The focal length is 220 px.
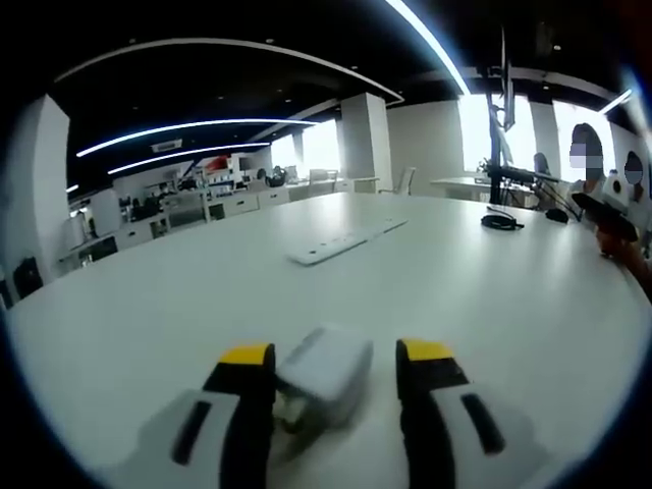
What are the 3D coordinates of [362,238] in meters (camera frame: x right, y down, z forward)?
(0.054, -0.010, 0.369)

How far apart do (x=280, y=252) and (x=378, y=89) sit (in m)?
4.99

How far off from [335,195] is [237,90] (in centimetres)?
361.7

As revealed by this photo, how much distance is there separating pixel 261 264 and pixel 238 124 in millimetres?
6122

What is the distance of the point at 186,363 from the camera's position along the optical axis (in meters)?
0.12

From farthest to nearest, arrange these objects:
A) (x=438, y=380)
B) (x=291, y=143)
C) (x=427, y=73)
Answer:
(x=291, y=143)
(x=427, y=73)
(x=438, y=380)

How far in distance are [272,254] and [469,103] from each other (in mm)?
5358

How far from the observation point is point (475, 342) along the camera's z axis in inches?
4.77

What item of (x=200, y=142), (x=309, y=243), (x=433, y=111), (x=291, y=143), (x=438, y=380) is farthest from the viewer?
(x=291, y=143)

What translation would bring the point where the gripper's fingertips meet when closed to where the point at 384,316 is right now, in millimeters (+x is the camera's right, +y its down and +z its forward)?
(49, 11, 49)

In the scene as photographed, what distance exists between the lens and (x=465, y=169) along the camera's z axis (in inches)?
154.25

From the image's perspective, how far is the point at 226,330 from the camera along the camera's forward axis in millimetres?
166

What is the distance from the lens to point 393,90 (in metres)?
3.76

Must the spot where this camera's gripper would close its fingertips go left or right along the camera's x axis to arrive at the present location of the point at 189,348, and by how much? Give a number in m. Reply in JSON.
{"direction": "left", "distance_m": 0.118}

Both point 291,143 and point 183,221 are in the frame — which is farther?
point 291,143

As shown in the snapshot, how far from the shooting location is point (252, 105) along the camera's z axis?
3770 mm

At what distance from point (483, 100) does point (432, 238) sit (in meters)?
5.17

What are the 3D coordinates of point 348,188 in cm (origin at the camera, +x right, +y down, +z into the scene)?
(27.6, -84.9, 321.7)

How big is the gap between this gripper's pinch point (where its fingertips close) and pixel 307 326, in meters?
0.05

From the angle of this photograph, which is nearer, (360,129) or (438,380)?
(438,380)

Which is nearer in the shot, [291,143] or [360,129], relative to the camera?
[360,129]

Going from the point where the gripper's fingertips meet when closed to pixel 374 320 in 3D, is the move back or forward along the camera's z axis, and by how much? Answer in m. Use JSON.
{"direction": "forward", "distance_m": 0.046}

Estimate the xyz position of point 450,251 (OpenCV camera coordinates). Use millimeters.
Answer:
(180, 10, 287)

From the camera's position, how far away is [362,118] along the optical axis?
12.932ft

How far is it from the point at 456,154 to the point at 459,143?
0.28 meters

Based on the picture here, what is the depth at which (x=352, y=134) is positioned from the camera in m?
4.24

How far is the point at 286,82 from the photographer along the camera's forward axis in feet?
10.17
